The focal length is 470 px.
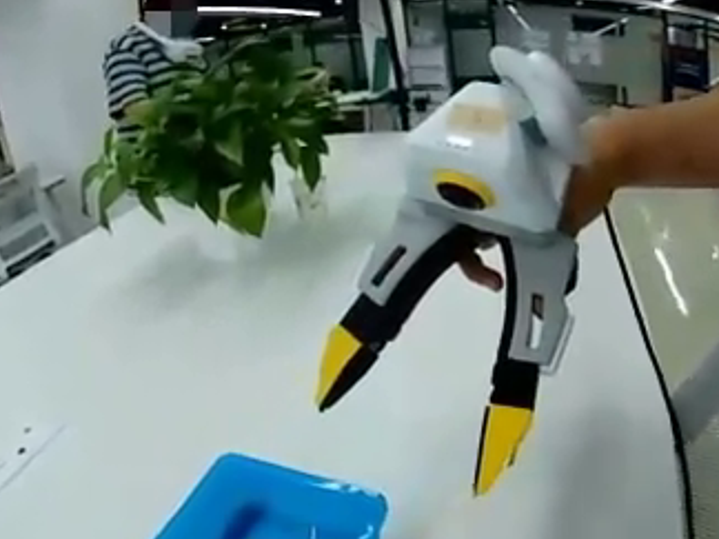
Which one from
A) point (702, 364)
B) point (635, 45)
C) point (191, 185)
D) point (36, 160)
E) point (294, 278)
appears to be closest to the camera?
point (702, 364)

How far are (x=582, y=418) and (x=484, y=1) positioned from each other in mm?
6244

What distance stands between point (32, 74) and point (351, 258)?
3224mm

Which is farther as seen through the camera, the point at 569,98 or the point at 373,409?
the point at 373,409

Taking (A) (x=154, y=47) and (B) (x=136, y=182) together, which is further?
(A) (x=154, y=47)

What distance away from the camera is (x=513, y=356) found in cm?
21.7

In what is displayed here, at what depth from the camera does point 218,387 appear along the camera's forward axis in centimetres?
44.9

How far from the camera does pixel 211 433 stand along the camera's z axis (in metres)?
0.385

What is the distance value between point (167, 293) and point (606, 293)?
617mm

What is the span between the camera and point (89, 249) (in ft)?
3.081

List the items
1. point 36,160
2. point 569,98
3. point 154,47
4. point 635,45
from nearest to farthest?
point 569,98 < point 154,47 < point 36,160 < point 635,45

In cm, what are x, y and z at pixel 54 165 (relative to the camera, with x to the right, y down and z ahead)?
(-206.0, -80.8, 270.1)

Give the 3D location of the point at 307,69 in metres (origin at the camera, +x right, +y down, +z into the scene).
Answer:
(-0.072, -0.310, 0.675)

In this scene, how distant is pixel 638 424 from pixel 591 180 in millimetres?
241

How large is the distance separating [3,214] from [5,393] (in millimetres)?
2344

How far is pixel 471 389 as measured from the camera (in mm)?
413

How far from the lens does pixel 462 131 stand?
0.186m

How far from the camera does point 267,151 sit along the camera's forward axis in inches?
24.85

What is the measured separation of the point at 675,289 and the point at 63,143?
12.585ft

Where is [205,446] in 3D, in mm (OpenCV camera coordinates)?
(-133, 153, 370)

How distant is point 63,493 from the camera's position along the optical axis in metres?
0.318

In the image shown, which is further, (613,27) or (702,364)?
(613,27)

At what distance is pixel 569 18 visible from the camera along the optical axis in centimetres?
496.2
